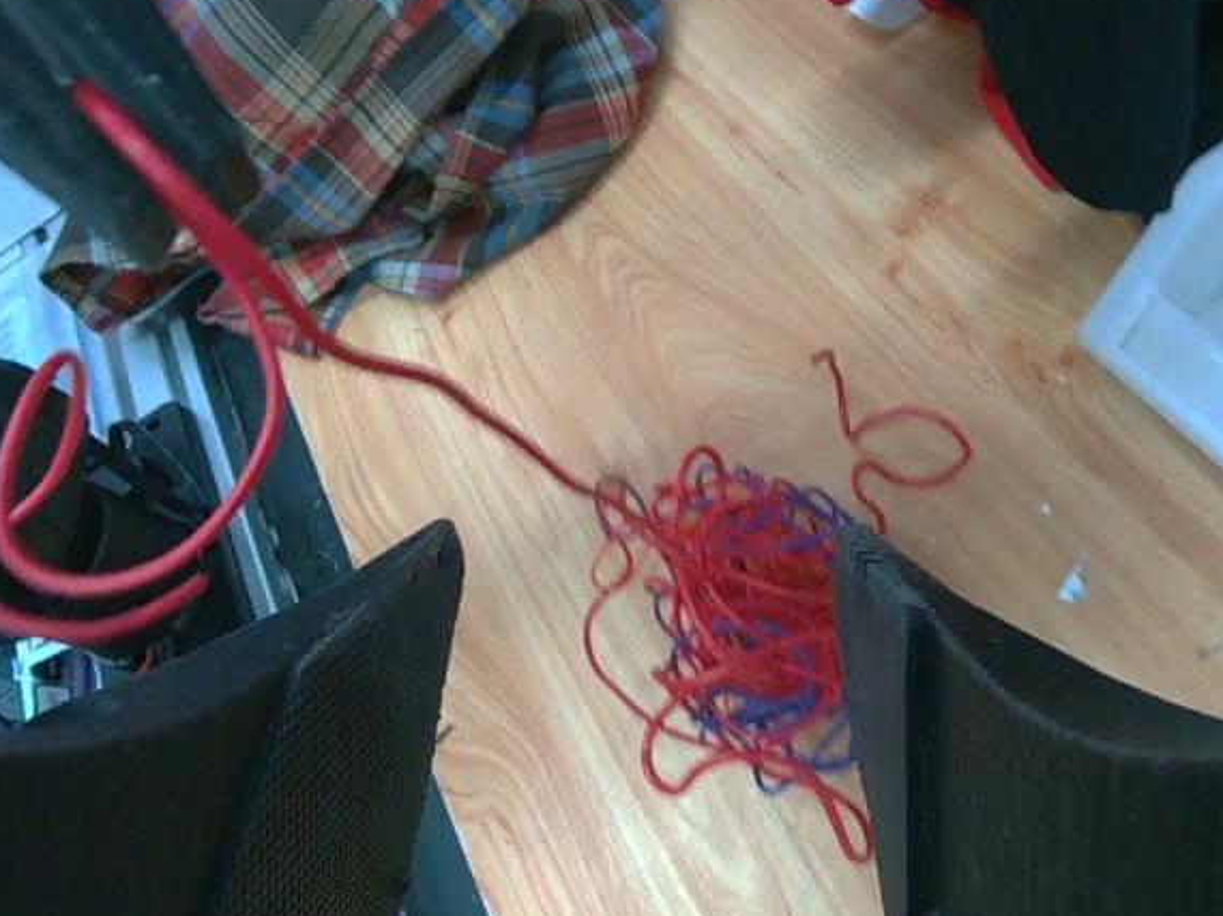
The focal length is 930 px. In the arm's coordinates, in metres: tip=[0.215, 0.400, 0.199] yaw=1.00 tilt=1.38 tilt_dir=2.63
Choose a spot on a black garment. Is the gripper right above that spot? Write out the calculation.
Black garment: at (1159, 18)
Where the gripper would land: (826, 744)
Gap right in the image ~ 0.106 m
Gap up in the image ~ 0.119 m
Image right, in the arm's axes = (cos(yaw), sin(yaw)) = (cos(1.00), sin(1.00)) = (0.540, 0.841)
Image up, in the arm's axes = (-sin(yaw), cos(yaw)) = (-0.841, 0.540)
Move = gap right * image right + gap up * image up = 0.106 * (0.540, 0.841) + 0.119 * (-0.841, 0.540) = (-0.043, 0.153) m
Target = tip + move = (0.215, 0.400) + (-0.043, 0.153) = (0.172, 0.553) m
Distance to move = sqrt((-0.043)**2 + 0.153**2) = 0.159 m
Lined up (within 0.02 m)? 0.159 >= 0.02, so no
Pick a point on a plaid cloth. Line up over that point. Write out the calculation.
Plaid cloth: at (425, 50)
Where the gripper would land: (826, 744)
Gap right in the image ~ -0.141 m
Gap up in the image ~ 0.279 m
Image right, in the arm's axes = (cos(yaw), sin(yaw)) = (cos(1.00), sin(1.00)) = (0.540, 0.841)
Image up, in the arm's axes = (-sin(yaw), cos(yaw)) = (-0.841, 0.540)
Move = gap right * image right + gap up * image up = -0.141 * (0.540, 0.841) + 0.279 * (-0.841, 0.540) = (-0.311, 0.032) m
Target = tip + move = (0.215, 0.400) + (-0.311, 0.032) = (-0.096, 0.432) m
Distance to move = sqrt((-0.311)**2 + 0.032**2) = 0.313 m
Already lined up (within 0.02 m)? 0.313 >= 0.02, so no
